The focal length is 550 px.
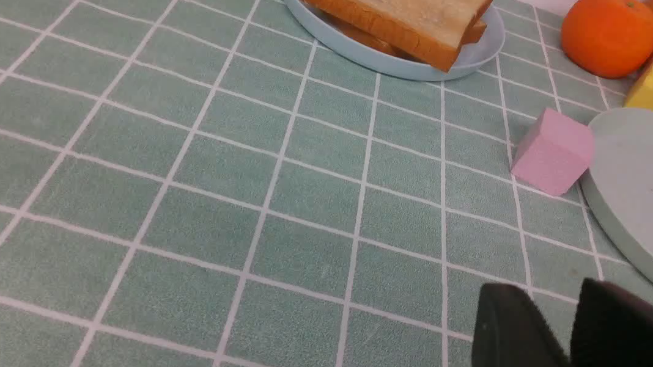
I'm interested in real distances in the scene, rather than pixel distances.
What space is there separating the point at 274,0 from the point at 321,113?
0.124 metres

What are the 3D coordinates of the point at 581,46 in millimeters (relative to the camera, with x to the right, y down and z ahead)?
(216, -117, 467)

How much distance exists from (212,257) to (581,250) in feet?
0.691

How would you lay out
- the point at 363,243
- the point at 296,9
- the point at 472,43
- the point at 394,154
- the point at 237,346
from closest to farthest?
the point at 237,346, the point at 363,243, the point at 394,154, the point at 296,9, the point at 472,43

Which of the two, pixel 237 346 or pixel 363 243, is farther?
pixel 363 243

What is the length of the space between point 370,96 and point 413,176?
72mm

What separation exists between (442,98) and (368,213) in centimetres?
13.6

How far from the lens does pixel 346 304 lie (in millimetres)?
246

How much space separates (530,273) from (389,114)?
13.1cm

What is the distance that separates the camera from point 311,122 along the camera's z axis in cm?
32.7

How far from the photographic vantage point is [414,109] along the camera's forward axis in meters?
0.366

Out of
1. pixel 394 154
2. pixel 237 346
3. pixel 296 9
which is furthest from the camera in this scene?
pixel 296 9

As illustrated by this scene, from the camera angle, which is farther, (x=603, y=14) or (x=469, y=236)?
(x=603, y=14)

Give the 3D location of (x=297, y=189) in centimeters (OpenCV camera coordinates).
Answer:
(-1.5, 0.3, 28.6)

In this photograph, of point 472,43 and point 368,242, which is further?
point 472,43

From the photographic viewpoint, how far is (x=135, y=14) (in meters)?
0.350

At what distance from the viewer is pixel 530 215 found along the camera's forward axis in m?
0.326

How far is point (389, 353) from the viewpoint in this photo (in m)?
0.235

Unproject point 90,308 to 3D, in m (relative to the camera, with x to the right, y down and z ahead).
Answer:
(-0.090, 0.048, 0.213)

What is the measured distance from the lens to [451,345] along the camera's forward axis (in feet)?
0.809

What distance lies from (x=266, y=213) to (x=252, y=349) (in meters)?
0.072

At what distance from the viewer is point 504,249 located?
0.299 metres

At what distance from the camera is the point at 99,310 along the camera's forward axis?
213 millimetres
